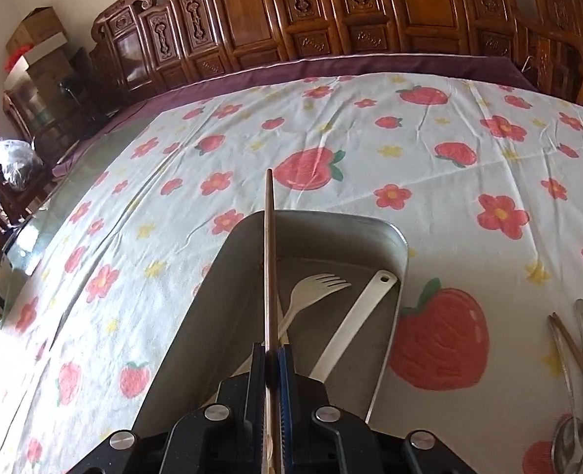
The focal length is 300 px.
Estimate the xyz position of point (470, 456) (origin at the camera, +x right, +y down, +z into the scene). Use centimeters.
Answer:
(11.0, 12.3, 12.1)

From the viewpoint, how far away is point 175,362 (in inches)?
6.44

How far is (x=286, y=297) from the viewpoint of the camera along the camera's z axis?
0.743 feet

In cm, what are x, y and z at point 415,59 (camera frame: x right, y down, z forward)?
(41.3, -60.1, 82.2)

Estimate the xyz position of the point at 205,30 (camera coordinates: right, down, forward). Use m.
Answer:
(-0.354, -0.944, 1.091)

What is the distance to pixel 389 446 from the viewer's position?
0.07 m

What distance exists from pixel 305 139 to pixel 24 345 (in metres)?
0.48

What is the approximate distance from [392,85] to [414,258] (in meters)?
0.36

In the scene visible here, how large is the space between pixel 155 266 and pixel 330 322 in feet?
0.64

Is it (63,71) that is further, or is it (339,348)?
(63,71)

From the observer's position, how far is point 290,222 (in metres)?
0.22

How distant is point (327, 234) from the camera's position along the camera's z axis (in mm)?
214

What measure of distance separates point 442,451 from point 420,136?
0.35 metres

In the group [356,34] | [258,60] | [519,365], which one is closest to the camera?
[519,365]

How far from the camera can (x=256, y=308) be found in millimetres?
227

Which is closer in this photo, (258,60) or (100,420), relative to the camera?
(100,420)

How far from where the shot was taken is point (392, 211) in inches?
10.30

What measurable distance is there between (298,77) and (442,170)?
0.76 meters

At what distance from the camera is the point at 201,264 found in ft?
0.91

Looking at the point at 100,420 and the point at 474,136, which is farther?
the point at 474,136

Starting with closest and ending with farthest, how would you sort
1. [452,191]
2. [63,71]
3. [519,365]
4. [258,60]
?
[519,365] < [452,191] < [258,60] < [63,71]

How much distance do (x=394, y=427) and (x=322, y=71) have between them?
97.4 centimetres

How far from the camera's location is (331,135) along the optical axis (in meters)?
0.37
